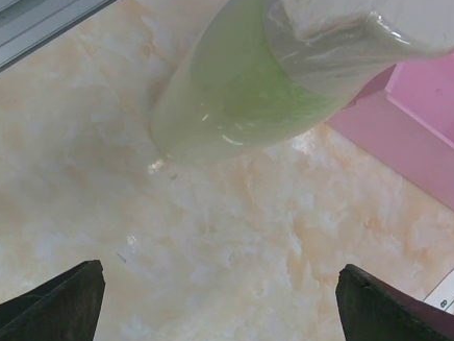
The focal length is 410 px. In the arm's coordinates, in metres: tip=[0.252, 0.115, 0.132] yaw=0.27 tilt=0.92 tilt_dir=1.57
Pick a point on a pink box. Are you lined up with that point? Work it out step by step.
Pink box: at (453, 122)
Going straight down, the gripper lands at: (157, 253)
Offset right in the image ≈ 0.236 m
Offset up in the image ≈ 0.101 m
Image right, in the arm's axes = (cos(yaw), sin(yaw)) = (cos(0.27), sin(0.27)) = (0.964, 0.267)
Image up, in the arm's axes = (-sin(yaw), cos(yaw)) = (-0.267, 0.964)
Move = offset right × image right + offset up × image up = 0.236 × (0.964, 0.267) + 0.101 × (-0.267, 0.964) = (0.201, 0.160) m
New position = tip + move = (0.252, 0.115) + (0.201, 0.160) = (0.453, 0.275) m
Distance to move = √(0.201² + 0.160²) = 0.257 m
Lined up (within 0.02 m)? 0.257 ≥ 0.02, so no
